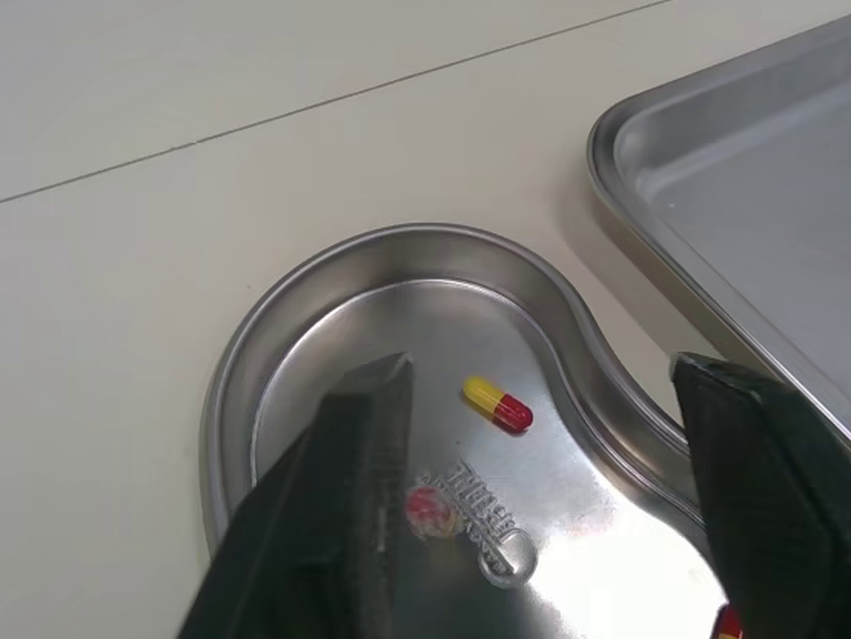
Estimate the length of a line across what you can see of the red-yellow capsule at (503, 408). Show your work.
Real size: about 2.4 cm
Opposite edges: (464, 382), (529, 425)
Size in the image = sqrt((529 - 464)^2 + (425 - 382)^2) = 78 px
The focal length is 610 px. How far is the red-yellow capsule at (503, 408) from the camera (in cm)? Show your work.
Distance from the camera = focal length * real size / size in the image = 610 * 2.4 / 78 = 18.8 cm
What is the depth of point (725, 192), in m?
0.248
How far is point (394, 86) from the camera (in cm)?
27.8
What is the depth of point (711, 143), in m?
0.267
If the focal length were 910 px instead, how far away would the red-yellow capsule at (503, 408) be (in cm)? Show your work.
Distance from the camera = focal length * real size / size in the image = 910 * 2.4 / 78 = 28.0 cm
